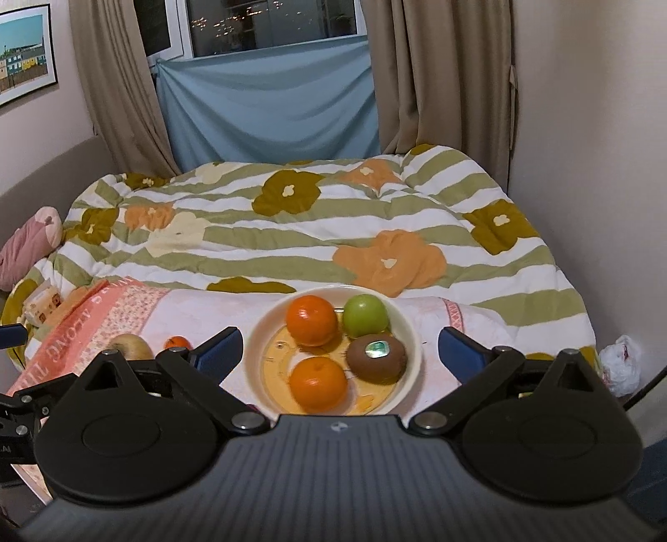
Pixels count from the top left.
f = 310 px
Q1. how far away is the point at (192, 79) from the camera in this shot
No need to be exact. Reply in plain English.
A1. The camera is separated from the point at (192, 79) by 130 cm.

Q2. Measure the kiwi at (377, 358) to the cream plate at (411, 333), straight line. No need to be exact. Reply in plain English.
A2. Measured in 3D, the distance from the kiwi at (377, 358) to the cream plate at (411, 333) is 6 cm.

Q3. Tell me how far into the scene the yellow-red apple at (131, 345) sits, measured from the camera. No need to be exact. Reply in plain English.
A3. From the viewpoint of this photo, the yellow-red apple at (131, 345) is 31 cm away.

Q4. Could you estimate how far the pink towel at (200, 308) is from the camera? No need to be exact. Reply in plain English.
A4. The pink towel at (200, 308) appears at a camera distance of 44 cm.

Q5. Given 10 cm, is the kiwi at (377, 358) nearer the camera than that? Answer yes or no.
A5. no

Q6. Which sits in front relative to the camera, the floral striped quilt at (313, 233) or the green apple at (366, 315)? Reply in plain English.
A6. Comparing the floral striped quilt at (313, 233) and the green apple at (366, 315), the smaller distance from the camera belongs to the green apple.

